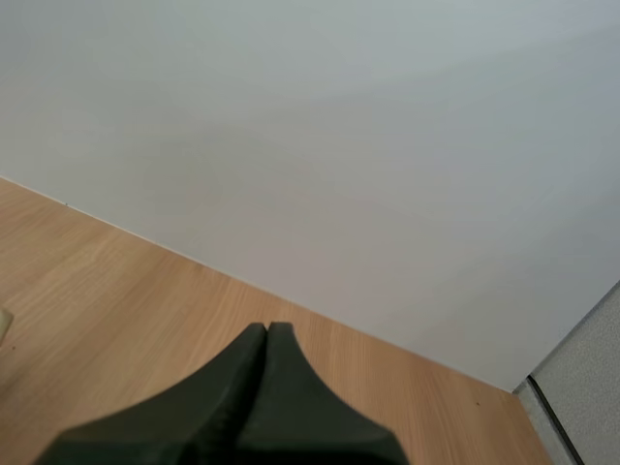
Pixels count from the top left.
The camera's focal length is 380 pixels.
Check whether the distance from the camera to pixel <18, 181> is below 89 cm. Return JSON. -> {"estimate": true}
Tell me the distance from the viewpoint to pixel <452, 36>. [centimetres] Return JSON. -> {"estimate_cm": 39.9}
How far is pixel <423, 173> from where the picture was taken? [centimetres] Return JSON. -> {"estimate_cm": 46.6}
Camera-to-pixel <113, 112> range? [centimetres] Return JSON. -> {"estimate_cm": 47.0}
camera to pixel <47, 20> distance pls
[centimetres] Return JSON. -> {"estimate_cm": 42.9}
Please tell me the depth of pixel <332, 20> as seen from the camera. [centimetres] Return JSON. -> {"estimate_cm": 40.2}
